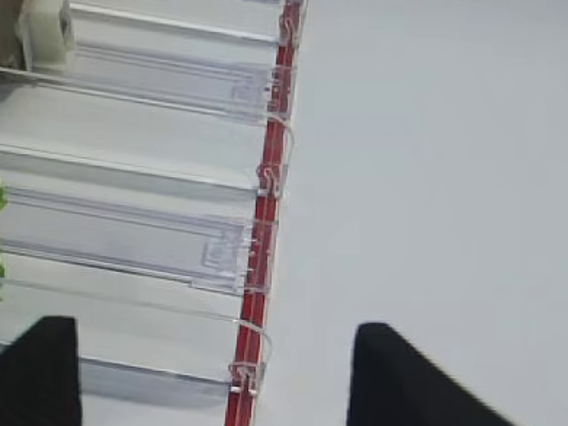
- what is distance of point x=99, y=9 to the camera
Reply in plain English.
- 42.2 centimeters, roughly.
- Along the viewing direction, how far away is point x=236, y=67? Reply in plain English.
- It's 41.1 centimeters away.
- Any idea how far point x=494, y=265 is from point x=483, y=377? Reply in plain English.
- Roughly 6.1 centimeters.
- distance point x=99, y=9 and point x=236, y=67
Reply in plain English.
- That's roughly 9.3 centimeters.
